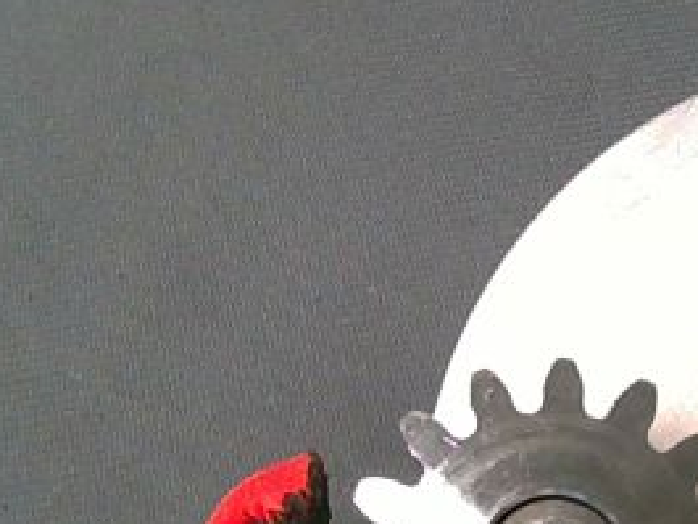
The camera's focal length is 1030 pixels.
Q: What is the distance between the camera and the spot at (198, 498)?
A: 13.4 centimeters
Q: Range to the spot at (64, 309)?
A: 14.4 centimeters
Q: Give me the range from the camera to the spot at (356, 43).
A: 15.0 centimeters
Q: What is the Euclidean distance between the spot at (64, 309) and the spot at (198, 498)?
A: 3.2 centimeters
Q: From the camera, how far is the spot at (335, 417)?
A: 13.5 centimeters
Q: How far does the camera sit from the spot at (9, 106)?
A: 15.3 centimeters
